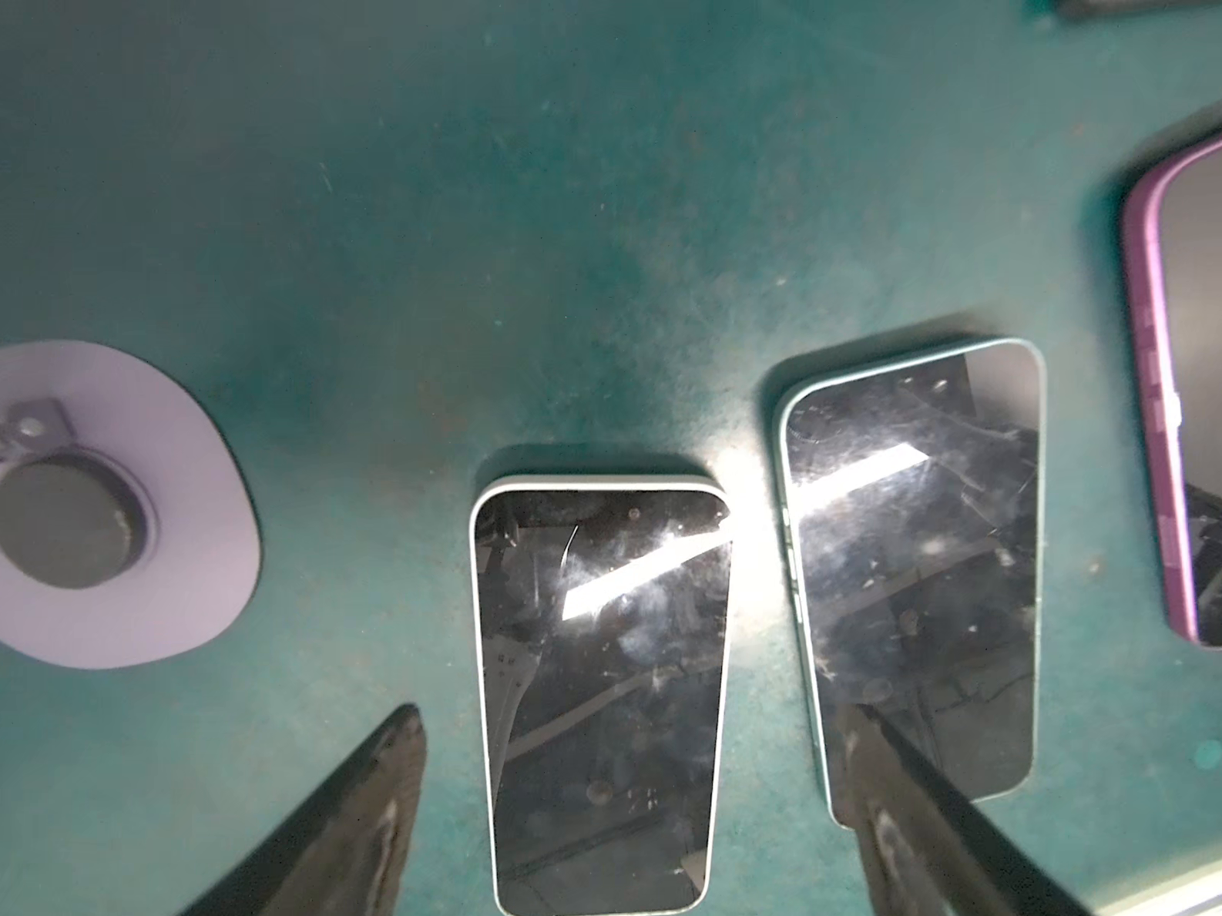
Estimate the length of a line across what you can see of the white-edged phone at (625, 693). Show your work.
True span ≈ 7.4 cm
Edges: (480, 699), (725, 690)
Apparent span = √((725 − 480)² + (699 − 690)²) = 245 px
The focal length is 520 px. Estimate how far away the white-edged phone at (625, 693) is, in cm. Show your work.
Depth = focal length × true span / apparent span = 520 × 7.4 / 245 = 15.7 cm
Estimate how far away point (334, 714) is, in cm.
15.7
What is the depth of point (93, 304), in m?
0.125
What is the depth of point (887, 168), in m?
0.131
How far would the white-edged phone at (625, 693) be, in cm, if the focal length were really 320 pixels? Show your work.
Depth = focal length × true span / apparent span = 320 × 7.4 / 245 = 9.7 cm
